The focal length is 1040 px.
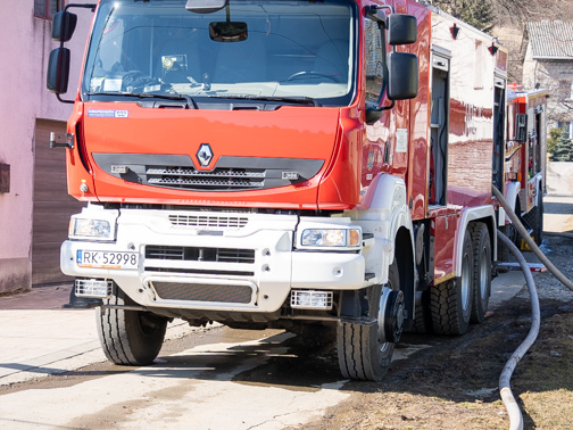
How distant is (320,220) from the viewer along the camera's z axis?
25.7 feet

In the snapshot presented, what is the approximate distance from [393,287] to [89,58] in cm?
322

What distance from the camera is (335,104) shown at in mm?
7868

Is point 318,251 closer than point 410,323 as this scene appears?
Yes

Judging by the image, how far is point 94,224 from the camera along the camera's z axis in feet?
26.9

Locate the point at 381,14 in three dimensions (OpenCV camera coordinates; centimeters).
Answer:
(77, -163, 843)

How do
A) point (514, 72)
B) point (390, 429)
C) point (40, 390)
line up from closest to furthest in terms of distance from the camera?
point (390, 429)
point (40, 390)
point (514, 72)

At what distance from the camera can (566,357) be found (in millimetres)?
10064

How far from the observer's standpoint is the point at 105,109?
26.6ft

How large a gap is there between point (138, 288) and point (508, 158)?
422 inches

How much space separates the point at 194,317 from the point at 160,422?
54.4 inches

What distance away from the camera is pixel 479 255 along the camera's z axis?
1241cm

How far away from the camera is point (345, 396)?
8.42m

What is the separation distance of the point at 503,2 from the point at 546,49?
32015 mm

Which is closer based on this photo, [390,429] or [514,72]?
[390,429]

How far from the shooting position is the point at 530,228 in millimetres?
21675

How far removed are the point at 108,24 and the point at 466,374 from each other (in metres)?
4.42

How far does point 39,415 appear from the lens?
24.7ft

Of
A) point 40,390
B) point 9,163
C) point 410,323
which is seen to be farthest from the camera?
point 9,163

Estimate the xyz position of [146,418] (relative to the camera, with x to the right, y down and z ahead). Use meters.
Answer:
(-1.02, 1.47, 7.50)

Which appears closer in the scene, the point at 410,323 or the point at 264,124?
the point at 264,124

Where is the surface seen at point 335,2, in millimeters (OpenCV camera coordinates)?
(388, -1664, 8143)

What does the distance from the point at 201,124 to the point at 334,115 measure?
39.7 inches
